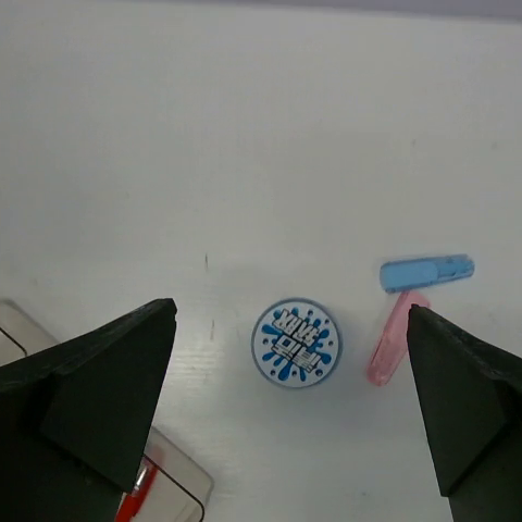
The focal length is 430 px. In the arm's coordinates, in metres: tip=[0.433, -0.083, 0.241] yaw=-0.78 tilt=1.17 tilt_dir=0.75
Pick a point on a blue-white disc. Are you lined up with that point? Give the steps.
Blue-white disc: pixel (297, 339)
Going straight down, the gripper lands at: (274, 349)
Error right in the image ~ 0.016 m
Error up in the image ~ 0.006 m
Image right, in the arm's axes = (cos(yaw), sin(yaw)) = (cos(-0.78), sin(-0.78)) = (0.711, -0.703)
Image up, in the arm's axes = (-sin(yaw), cos(yaw)) = (0.703, 0.711)
Move = error right * image right + error up * image up = 0.016 * (0.711, -0.703) + 0.006 * (0.703, 0.711) = (0.016, -0.007) m
Goal = tip + move = (0.433, -0.083) + (0.016, -0.007) = (0.449, -0.090) m
Distance to move = sqrt(0.016**2 + (-0.007)**2) = 0.017 m
Lined up (within 0.02 m)? 0.017 < 0.02, so yes
